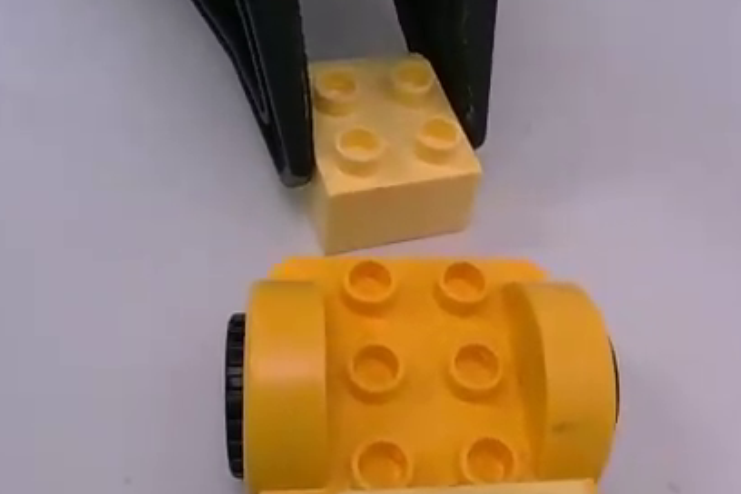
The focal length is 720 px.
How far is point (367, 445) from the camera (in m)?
0.105
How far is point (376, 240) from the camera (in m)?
0.150
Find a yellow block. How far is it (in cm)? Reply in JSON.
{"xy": [398, 169], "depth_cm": 13.9}
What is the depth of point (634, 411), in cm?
14.2
